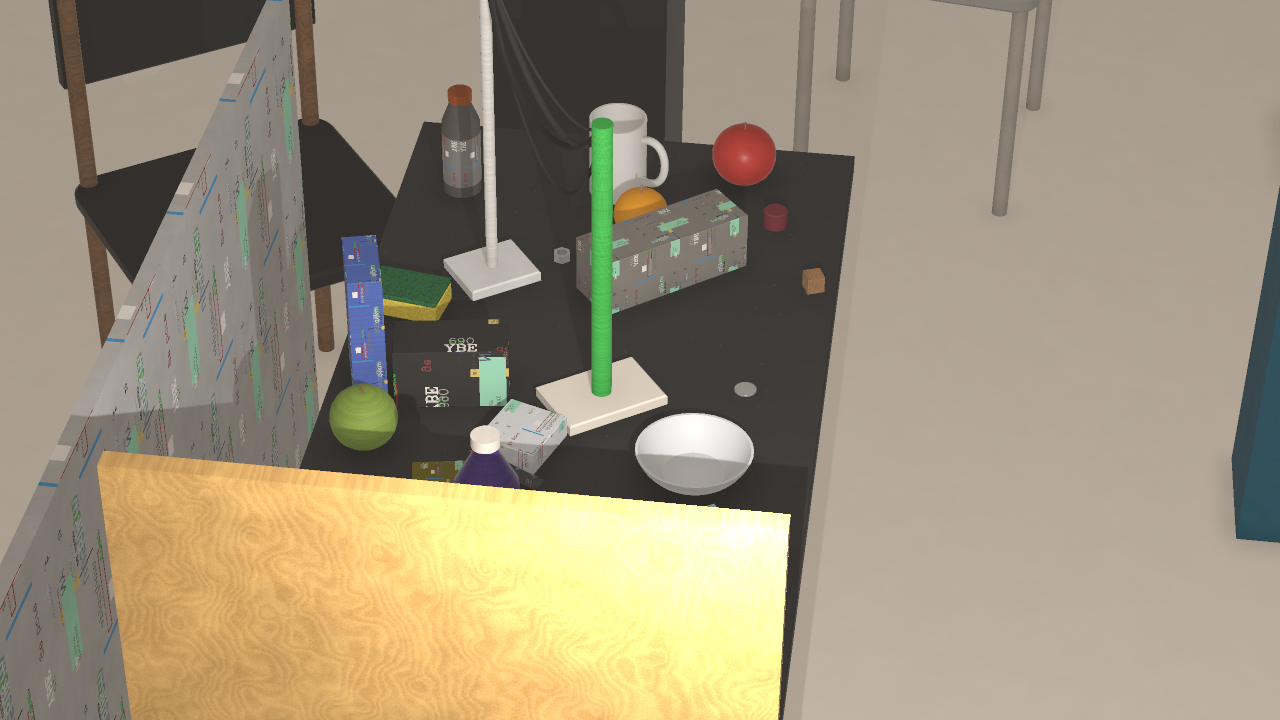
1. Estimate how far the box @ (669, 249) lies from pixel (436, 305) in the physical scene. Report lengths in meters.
Just about 0.28 m.
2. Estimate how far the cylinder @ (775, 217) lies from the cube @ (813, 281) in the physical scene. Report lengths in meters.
Just about 0.14 m.
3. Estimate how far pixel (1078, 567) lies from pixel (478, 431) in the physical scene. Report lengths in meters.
Just about 1.82 m.
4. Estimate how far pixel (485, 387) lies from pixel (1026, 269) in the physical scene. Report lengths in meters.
Just about 2.08 m.
